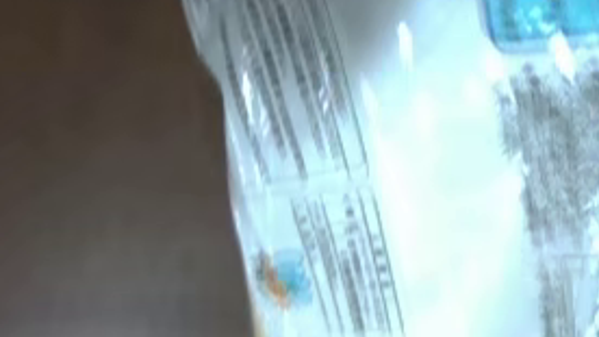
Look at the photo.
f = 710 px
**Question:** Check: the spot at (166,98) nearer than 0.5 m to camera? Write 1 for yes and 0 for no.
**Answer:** 1

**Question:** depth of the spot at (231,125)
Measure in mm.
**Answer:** 204

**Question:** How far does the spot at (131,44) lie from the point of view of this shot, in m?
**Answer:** 0.232

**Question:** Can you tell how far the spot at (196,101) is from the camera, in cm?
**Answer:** 22.6

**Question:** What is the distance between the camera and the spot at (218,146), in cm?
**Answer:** 22.9

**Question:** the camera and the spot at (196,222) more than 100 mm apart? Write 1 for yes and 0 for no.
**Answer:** 1

